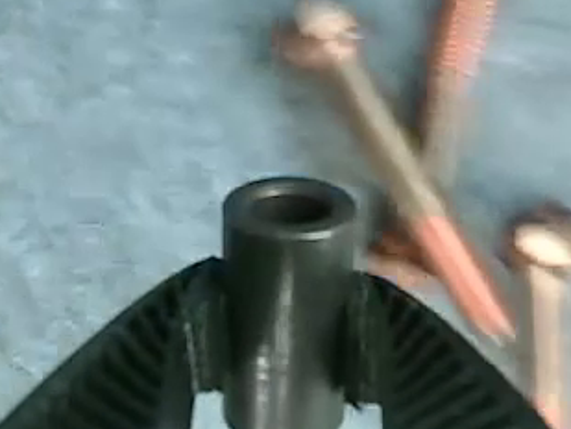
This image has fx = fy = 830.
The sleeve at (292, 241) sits 11 centimeters from the camera.
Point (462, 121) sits 17 centimeters from the camera.
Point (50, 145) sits 18 centimeters from the camera.
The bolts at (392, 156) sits 17 centimeters from the camera.
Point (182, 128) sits 17 centimeters from the camera.
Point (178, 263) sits 19 centimeters from the camera.
